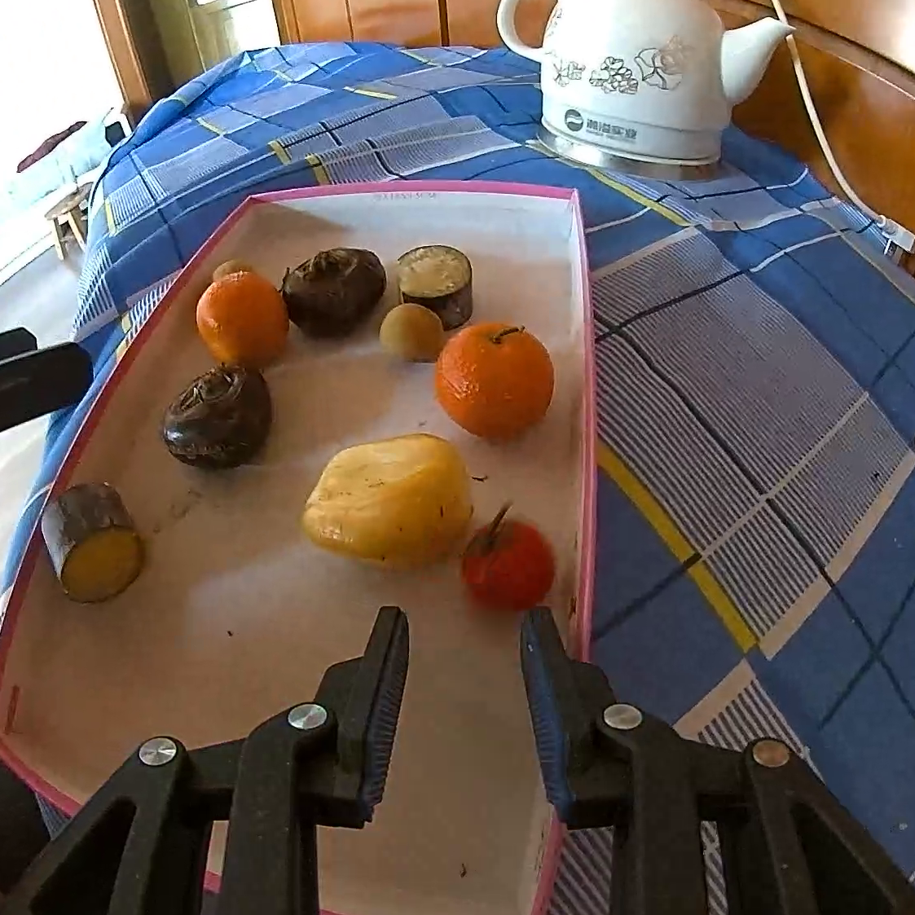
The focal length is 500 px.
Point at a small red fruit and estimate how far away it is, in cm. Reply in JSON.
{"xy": [508, 564], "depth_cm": 13.6}
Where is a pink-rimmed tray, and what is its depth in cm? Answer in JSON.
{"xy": [236, 615], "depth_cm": 14.8}
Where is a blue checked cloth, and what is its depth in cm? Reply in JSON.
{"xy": [851, 552], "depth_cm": 15.5}
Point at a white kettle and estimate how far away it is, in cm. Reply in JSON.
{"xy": [644, 74], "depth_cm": 22.8}
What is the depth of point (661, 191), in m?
0.28
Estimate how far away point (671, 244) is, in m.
0.23
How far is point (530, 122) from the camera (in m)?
0.35
